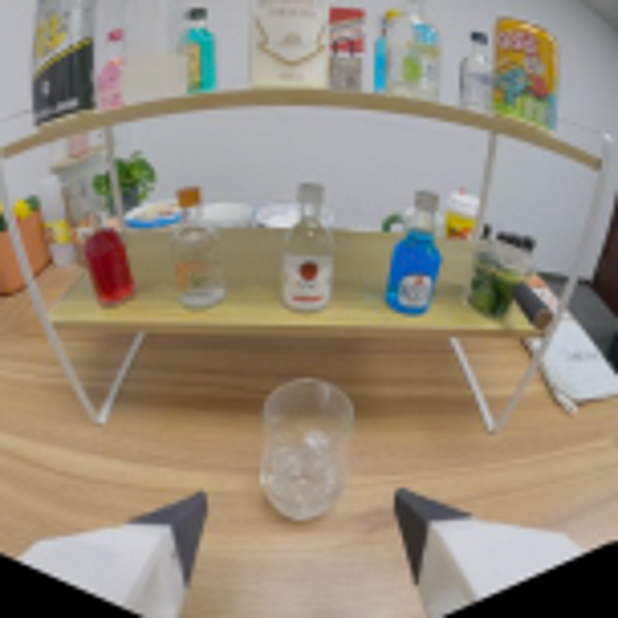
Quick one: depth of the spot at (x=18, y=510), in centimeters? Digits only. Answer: 23.6
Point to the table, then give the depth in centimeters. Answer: (x=83, y=449), 32.4 centimeters
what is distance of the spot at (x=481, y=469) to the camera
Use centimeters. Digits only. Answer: 33.0
